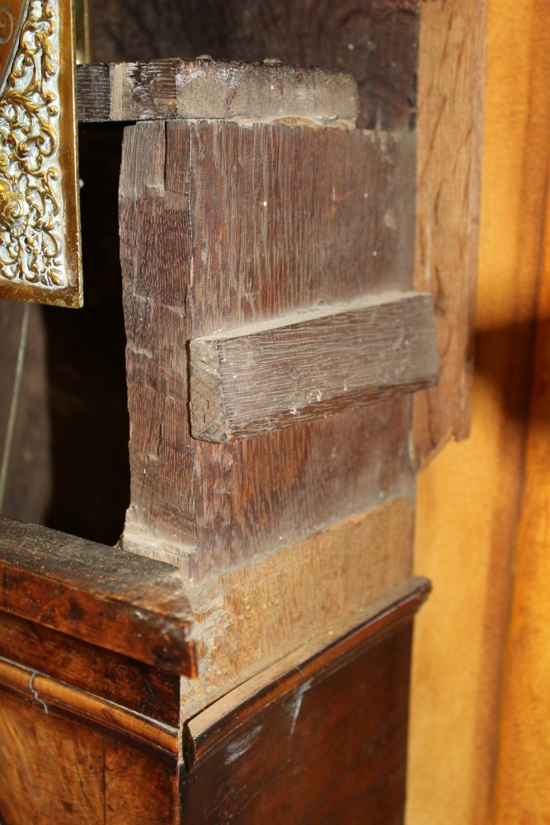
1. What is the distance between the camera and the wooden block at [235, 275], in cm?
43.7
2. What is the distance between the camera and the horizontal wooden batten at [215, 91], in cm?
41.8
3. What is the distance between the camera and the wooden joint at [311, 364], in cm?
45.3
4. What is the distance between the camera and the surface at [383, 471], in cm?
52.1
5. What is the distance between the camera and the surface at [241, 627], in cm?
46.0
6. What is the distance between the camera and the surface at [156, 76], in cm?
41.4
